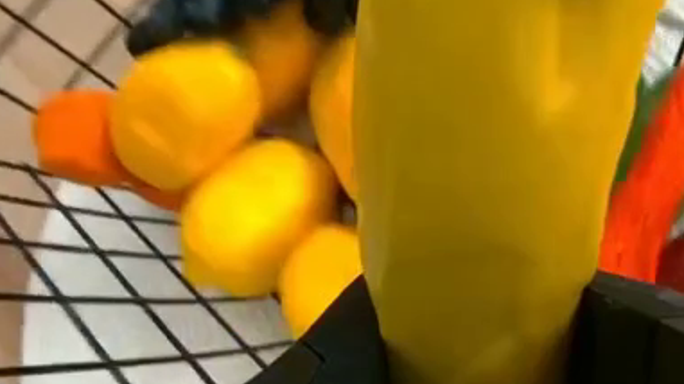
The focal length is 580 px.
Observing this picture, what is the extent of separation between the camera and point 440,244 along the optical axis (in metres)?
0.07

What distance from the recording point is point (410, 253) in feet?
0.24

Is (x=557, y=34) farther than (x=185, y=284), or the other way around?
(x=185, y=284)

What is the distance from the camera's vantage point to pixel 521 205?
0.219 ft

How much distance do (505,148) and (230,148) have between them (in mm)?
176

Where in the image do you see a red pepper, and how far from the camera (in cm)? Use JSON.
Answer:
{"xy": [666, 160], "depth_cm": 16.6}

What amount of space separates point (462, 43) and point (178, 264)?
0.817 feet

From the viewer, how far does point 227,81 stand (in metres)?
0.22

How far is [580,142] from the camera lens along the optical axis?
0.06m

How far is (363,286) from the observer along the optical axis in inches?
3.65

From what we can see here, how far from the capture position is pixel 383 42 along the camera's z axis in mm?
65

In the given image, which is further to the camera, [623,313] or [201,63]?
[201,63]

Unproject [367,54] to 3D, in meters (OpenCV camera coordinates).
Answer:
(0.003, -0.016, 0.068)

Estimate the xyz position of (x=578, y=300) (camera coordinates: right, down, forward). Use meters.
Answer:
(0.033, 0.015, 0.077)

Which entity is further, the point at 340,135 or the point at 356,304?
the point at 340,135

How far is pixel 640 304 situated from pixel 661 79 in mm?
149

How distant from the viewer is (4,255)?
335 millimetres

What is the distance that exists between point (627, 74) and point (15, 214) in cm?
35.2
